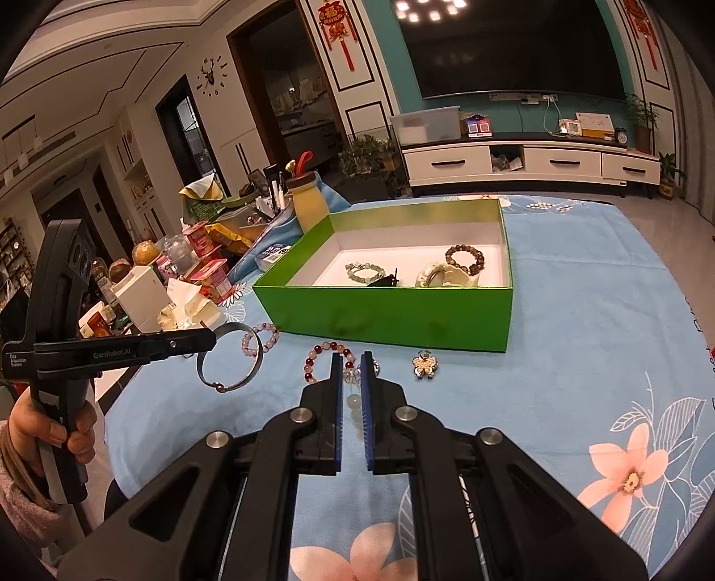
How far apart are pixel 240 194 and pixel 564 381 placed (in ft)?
2.422

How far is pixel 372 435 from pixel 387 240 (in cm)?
38.3

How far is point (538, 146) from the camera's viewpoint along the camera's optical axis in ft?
4.210

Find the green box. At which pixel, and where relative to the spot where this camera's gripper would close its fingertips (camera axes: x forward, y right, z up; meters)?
[384, 313], offset (0.119, 0.027, 0.016)

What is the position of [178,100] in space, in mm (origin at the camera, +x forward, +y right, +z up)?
(2570, -2449, 2657)

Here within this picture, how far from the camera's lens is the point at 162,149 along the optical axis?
9.119ft

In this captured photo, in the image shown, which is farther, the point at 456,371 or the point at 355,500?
the point at 456,371

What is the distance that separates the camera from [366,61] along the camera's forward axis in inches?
61.89

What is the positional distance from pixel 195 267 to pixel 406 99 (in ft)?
6.406

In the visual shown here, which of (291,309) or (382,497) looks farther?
(291,309)

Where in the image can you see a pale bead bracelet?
(355, 402)

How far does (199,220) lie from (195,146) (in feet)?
11.968

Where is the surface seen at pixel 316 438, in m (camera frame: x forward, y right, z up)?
(0.073, -0.011, -0.044)

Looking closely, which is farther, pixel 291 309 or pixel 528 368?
pixel 291 309

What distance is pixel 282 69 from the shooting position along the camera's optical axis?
10.200 feet

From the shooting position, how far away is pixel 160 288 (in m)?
0.456

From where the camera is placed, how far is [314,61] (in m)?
2.968

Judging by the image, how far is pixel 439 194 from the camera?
6.032ft

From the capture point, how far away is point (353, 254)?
45.8 cm
